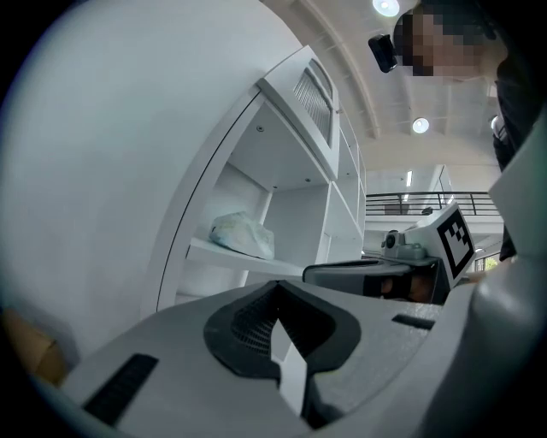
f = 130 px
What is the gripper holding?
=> Nothing
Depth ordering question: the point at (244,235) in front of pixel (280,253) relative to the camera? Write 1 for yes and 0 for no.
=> 1
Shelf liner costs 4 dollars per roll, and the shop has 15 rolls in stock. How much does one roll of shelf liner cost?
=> 4 dollars
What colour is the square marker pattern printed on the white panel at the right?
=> Black
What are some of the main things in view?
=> White cabinet, plastic-wrapped item, gripper, person, ceiling lights
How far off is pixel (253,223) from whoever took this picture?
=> Looks like 8.3 inches.
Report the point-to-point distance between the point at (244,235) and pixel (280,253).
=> Looks like 7.2 inches.
